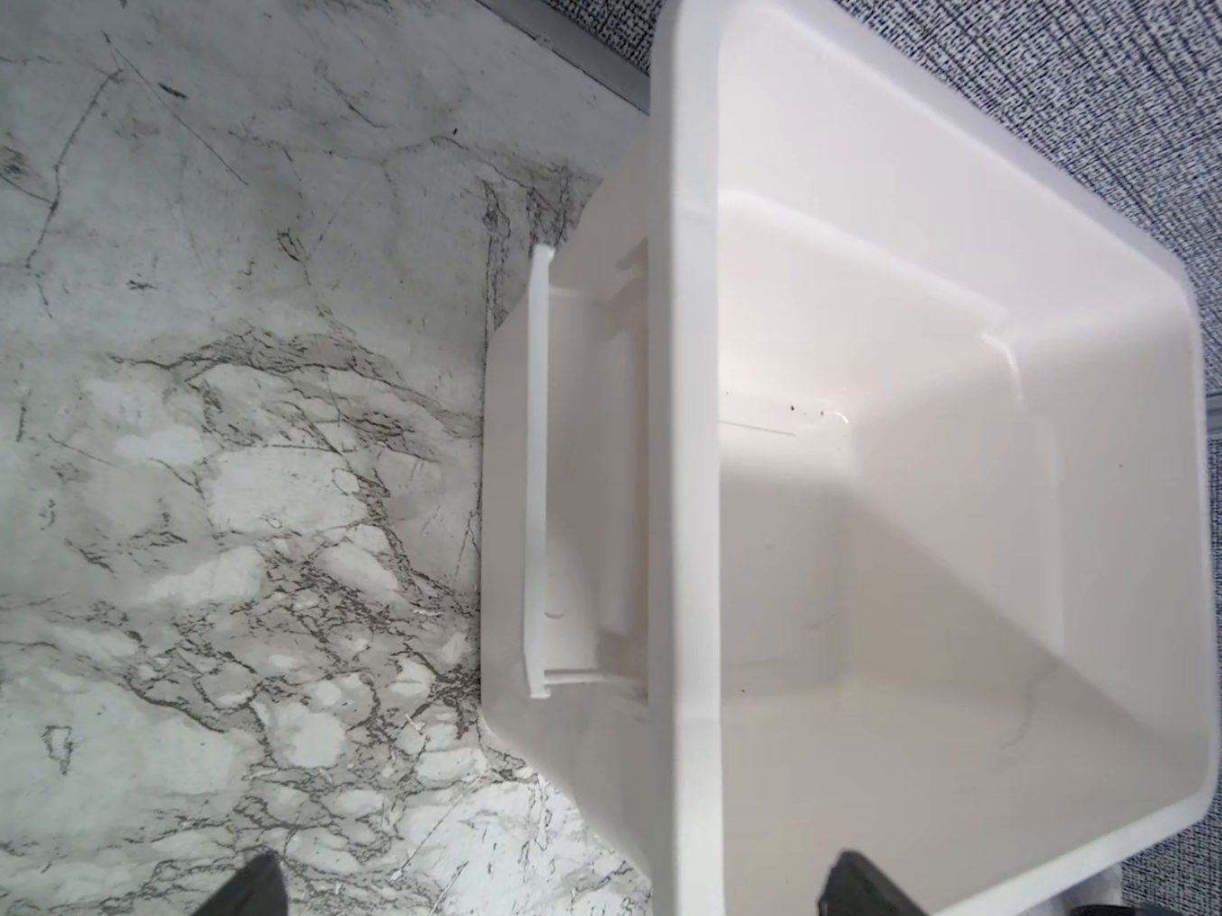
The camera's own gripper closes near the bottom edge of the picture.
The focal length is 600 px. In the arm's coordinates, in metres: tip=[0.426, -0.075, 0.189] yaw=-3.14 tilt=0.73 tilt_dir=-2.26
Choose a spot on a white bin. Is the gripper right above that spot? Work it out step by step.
White bin: at (852, 612)
Going straight down, the gripper lands at: (328, 707)
Offset right in the image ≈ 0.346 m
Offset up in the image ≈ 0.031 m
Image right, in the arm's axes = (cos(yaw), sin(yaw)) = (cos(-3.14), sin(-3.14)) = (-1.000, -0.002)
Image up, in the arm's axes = (-sin(yaw), cos(yaw)) = (0.002, -1.000)
Move = offset right · image right + offset up · image up = 0.346 · (-1.000, -0.002) + 0.031 · (0.002, -1.000) = (-0.346, -0.032) m
Goal = tip + move = (0.426, -0.075) + (-0.346, -0.032) = (0.080, -0.107) m
Distance to move = √((-0.346)² + (-0.032)²) = 0.347 m
Lined up (within 0.02 m)? 0.347 ≥ 0.02, so no
